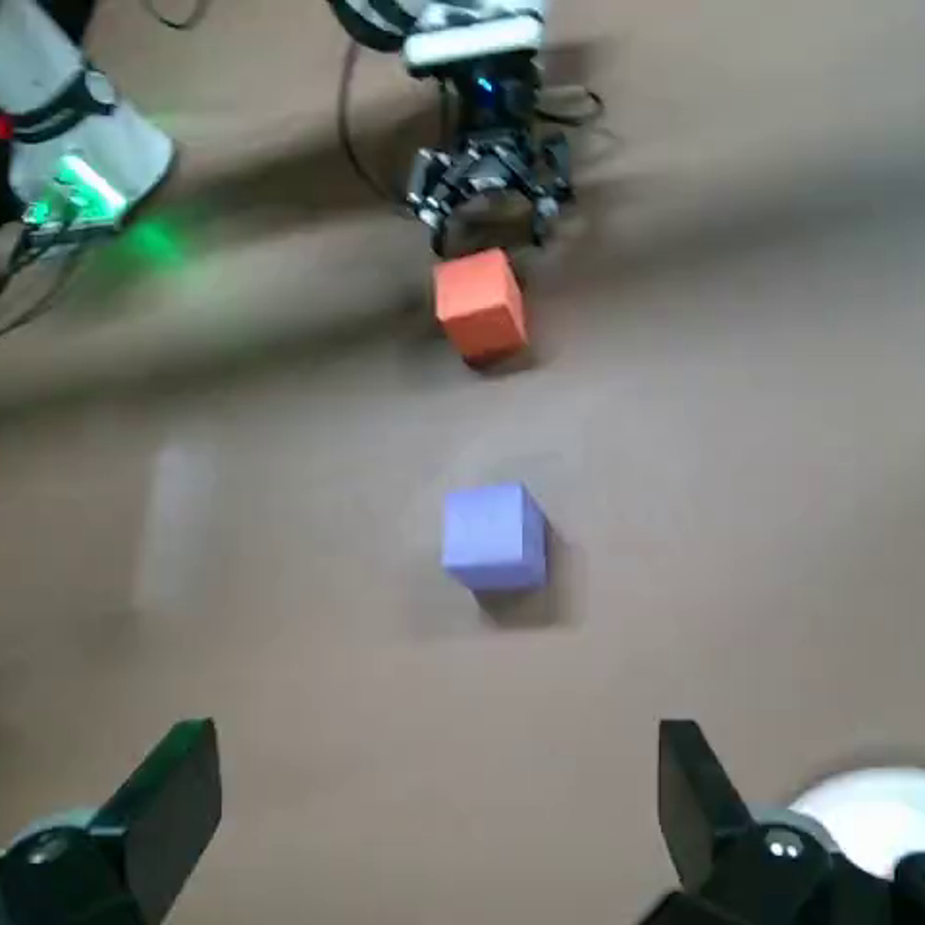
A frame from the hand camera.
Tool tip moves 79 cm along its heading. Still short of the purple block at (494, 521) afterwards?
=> no
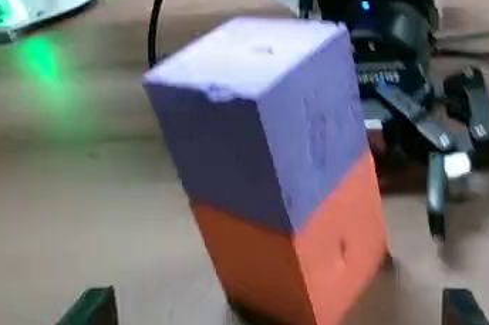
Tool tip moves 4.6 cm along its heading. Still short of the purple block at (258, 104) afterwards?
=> no
